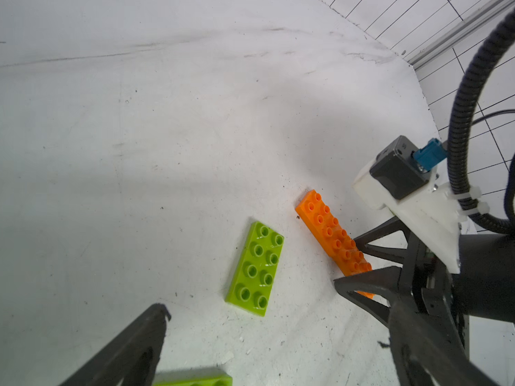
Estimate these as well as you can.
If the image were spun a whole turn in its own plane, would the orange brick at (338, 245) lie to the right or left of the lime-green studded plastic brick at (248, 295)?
right
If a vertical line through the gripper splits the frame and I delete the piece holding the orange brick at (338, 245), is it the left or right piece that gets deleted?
right
